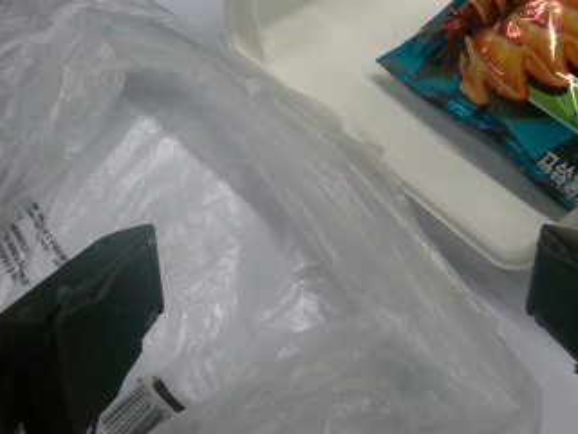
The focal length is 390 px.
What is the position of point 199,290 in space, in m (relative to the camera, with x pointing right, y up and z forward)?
(-0.045, -0.037, 0.200)

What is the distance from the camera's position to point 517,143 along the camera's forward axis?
0.21 m

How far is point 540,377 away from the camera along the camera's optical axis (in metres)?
0.17

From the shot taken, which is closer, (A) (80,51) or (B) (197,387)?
(B) (197,387)

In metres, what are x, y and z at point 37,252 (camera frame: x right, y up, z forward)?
(-0.135, -0.019, 0.217)

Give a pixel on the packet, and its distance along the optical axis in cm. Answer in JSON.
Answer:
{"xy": [551, 73], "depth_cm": 18.5}

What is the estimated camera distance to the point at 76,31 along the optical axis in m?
0.24

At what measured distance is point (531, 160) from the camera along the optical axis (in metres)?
0.20

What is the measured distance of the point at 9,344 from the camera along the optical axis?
0.190ft

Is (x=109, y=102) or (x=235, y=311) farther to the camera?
(x=109, y=102)

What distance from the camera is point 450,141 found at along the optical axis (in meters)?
0.24

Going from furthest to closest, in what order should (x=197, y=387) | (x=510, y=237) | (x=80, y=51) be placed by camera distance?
(x=80, y=51)
(x=510, y=237)
(x=197, y=387)

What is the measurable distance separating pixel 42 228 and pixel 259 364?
0.482ft

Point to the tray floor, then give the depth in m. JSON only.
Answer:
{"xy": [353, 55], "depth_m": 0.293}

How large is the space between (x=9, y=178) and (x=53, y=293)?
20.1cm

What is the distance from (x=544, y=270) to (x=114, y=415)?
0.17 m

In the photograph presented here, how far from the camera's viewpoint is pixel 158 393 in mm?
174

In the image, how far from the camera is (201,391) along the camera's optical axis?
0.17 m

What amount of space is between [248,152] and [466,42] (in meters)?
0.14
